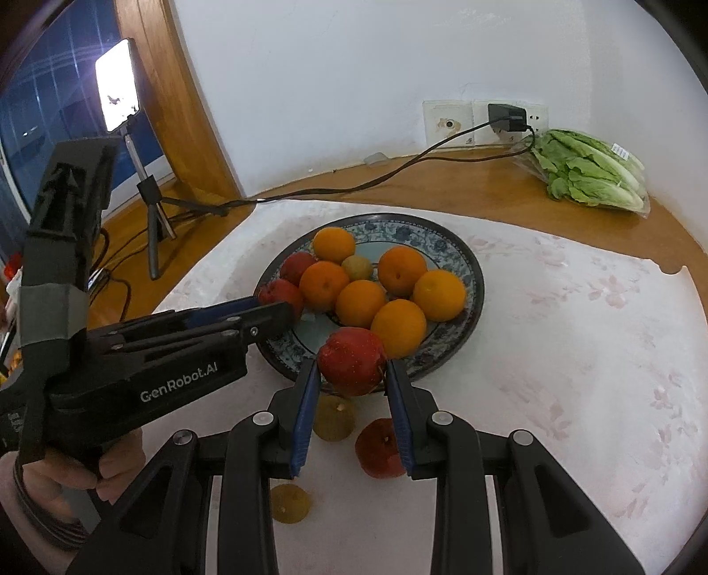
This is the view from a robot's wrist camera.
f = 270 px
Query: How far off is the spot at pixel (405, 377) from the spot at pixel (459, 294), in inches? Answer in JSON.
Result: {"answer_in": 3.1}
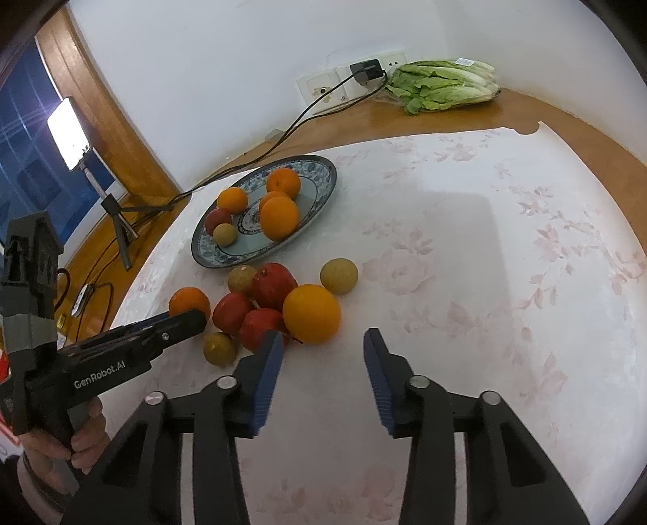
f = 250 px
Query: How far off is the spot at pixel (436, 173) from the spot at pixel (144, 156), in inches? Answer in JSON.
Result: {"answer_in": 20.6}
